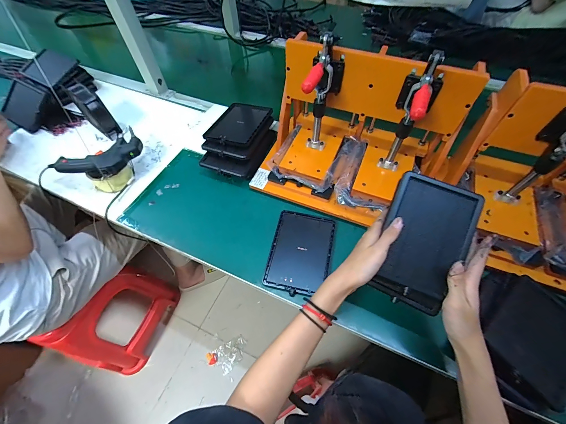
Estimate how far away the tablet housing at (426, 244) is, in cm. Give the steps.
Edges: (447, 183), (402, 302)
Physical size ≈ 18.6 cm
Size in pixels = √((447 - 402)² + (302 - 183)²) = 127 px
Focal length ≈ 260 px
Depth = focal length × physical size / size in pixels = 260 × 18.6 / 127 = 38.1 cm
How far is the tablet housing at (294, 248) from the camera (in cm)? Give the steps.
Edges: (311, 215), (290, 296)
Physical size ≈ 16.5 cm
Size in pixels = √((311 - 290)² + (296 - 215)²) = 84 px
Depth = focal length × physical size / size in pixels = 260 × 16.5 / 84 = 51.1 cm
